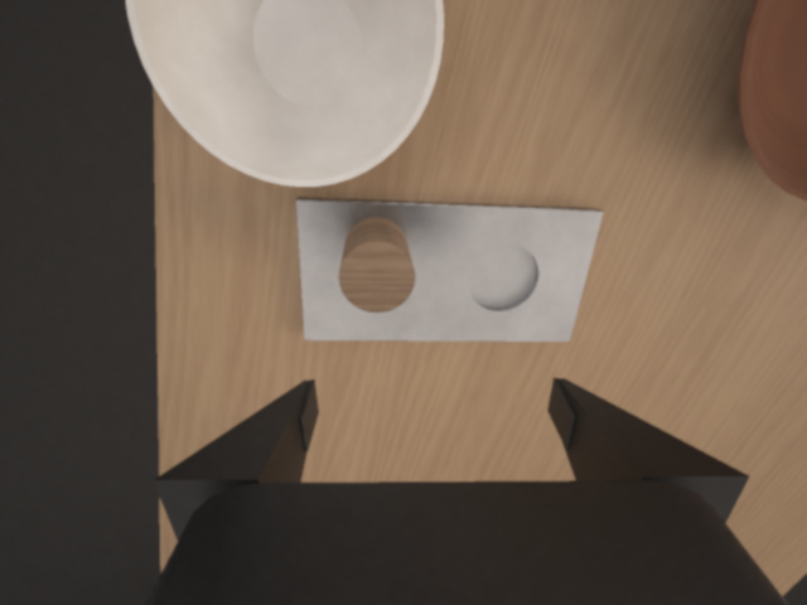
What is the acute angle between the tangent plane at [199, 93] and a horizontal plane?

62 degrees.

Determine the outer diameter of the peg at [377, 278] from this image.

4.0 cm.

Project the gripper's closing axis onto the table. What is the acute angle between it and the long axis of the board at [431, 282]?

4 degrees.

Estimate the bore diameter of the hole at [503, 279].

4.9 cm.

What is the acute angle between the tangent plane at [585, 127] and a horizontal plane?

0 degrees.

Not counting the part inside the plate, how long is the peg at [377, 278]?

5.3 cm.

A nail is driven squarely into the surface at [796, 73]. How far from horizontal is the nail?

90 degrees.

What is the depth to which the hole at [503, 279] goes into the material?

0.6 cm.

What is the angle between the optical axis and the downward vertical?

26 degrees.

